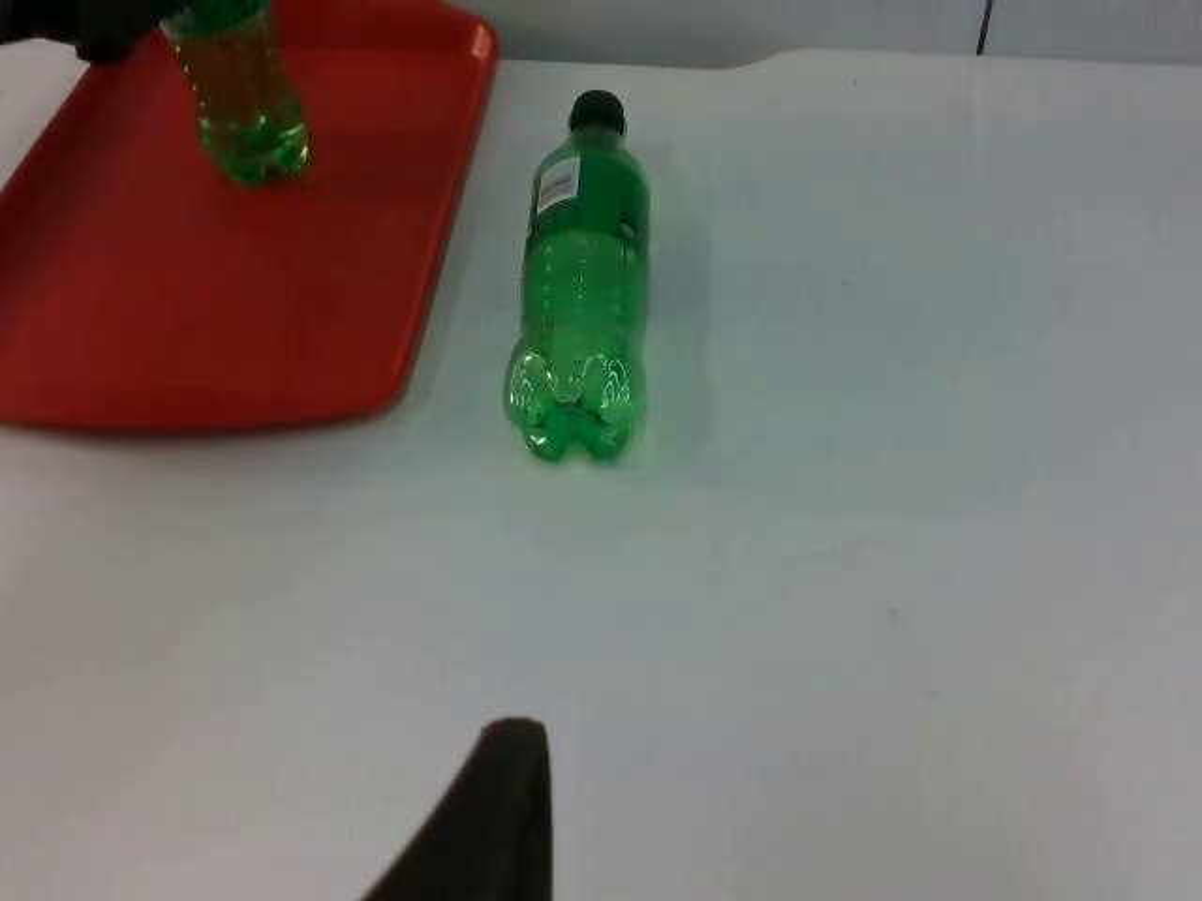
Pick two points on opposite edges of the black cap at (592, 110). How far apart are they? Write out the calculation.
Actual size ≈ 2.7 cm
Opposite edges: (574, 109), (624, 113)
Size in pixels = √((624 − 574)² + (113 − 109)²) = 50 px
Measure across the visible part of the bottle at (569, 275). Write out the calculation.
Actual size ≈ 5.6 cm
Opposite edges: (522, 274), (644, 278)
Size in pixels = √((644 − 522)² + (278 − 274)²) = 122 px
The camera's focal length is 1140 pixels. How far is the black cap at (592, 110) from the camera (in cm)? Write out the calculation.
Distance = focal length × actual size ÷ size in pixels = 1140 × 2.7 ÷ 50 = 61.6 cm
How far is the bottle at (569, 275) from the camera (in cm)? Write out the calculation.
Distance = focal length × actual size ÷ size in pixels = 1140 × 5.6 ÷ 122 = 52.3 cm
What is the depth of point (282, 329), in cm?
57.5
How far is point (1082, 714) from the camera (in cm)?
41.9
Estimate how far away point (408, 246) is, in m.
0.611
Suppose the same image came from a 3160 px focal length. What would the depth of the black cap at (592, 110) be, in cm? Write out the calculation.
Distance = focal length × actual size ÷ size in pixels = 3160 × 2.7 ÷ 50 = 170.6 cm
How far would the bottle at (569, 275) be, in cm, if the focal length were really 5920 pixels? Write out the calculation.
Distance = focal length × actual size ÷ size in pixels = 5920 × 5.6 ÷ 122 = 271.7 cm
